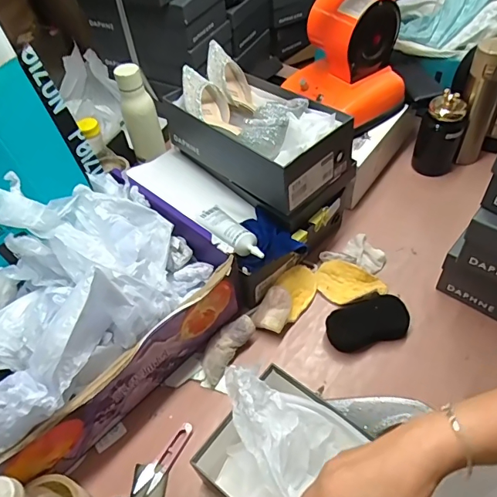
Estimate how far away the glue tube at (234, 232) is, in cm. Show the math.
Edges: (204, 210), (263, 258)
Actual span ≈ 11.8 cm
Span in pixels = √((263 − 204)² + (258 − 210)²) = 76 px
Focal length ≈ 440 px
Depth = focal length × actual span ÷ span in pixels = 440 × 11.8 ÷ 76 = 68.3 cm
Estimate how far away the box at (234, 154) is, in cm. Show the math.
Edges: (162, 99), (341, 175)
Actual span ≈ 32.2 cm
Span in pixels = √((341 − 162)² + (175 − 99)²) = 194 px
Depth = focal length × actual span ÷ span in pixels = 440 × 32.2 ÷ 194 = 73.0 cm
